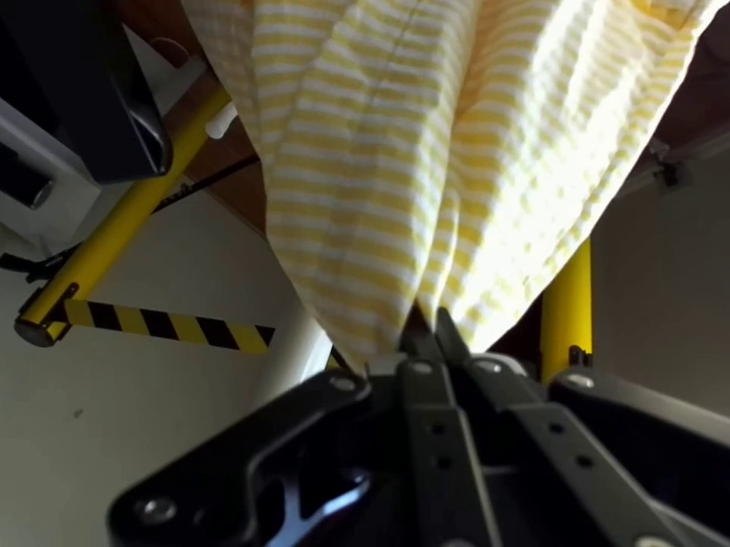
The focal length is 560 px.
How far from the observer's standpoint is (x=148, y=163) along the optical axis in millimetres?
253

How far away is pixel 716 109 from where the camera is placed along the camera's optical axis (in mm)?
1394

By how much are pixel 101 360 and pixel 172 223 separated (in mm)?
517

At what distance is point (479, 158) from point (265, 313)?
183.1 centimetres

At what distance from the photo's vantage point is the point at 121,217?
41.58 inches

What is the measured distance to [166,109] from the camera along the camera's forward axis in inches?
60.73

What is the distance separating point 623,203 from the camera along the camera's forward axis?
1.532 m

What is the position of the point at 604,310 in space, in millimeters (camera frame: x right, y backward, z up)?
(566, -1372, -88)

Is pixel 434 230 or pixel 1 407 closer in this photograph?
pixel 434 230

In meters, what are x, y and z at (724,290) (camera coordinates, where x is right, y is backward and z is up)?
(0.725, -1.187, -0.035)

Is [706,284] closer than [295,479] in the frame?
No

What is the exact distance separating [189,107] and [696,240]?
4.476ft

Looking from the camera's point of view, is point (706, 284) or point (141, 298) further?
point (141, 298)

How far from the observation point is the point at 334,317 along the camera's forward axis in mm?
168

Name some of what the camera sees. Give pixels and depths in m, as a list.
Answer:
- towel [367,166]: 0.169 m

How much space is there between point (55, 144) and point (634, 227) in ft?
4.596

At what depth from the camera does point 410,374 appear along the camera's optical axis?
127mm

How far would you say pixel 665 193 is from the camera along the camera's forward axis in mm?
1453
